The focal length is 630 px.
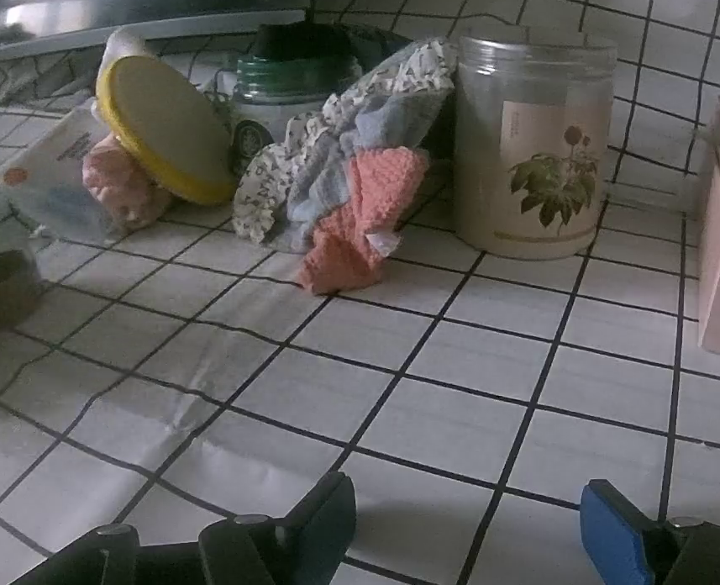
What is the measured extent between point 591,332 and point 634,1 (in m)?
0.28

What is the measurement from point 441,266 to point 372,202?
0.173ft

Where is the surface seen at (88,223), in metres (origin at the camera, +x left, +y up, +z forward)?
(0.152, 0.040, 0.328)

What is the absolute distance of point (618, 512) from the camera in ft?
0.37

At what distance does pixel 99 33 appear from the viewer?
468 millimetres

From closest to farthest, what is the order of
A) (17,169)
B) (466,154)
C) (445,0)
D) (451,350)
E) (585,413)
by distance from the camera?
(585,413), (451,350), (466,154), (17,169), (445,0)

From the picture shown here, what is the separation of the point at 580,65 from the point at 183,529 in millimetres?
231

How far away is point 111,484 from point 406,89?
0.20 meters

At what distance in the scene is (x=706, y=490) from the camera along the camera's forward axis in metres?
0.16

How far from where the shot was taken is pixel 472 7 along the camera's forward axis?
0.44 metres

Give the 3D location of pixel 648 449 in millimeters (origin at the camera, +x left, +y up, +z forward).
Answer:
(-90, -49, 179)

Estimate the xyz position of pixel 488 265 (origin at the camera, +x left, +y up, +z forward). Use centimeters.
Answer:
(-5.9, 1.3, 28.7)

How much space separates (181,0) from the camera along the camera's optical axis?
41.9 cm

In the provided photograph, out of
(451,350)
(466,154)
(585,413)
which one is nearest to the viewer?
(585,413)

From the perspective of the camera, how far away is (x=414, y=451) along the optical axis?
18.6cm

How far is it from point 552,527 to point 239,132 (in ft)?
0.87

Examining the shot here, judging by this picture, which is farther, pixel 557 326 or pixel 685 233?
pixel 685 233

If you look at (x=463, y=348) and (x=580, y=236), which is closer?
(x=463, y=348)

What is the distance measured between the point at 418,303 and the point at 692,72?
0.975 feet

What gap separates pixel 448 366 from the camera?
0.22 metres

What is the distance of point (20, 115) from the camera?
17.12 inches

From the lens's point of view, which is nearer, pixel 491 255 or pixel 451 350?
pixel 451 350

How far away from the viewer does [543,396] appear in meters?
0.20
